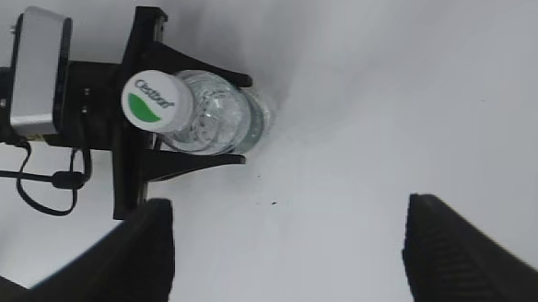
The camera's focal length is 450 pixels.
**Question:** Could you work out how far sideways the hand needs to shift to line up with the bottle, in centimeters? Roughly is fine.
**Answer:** left: 6 cm

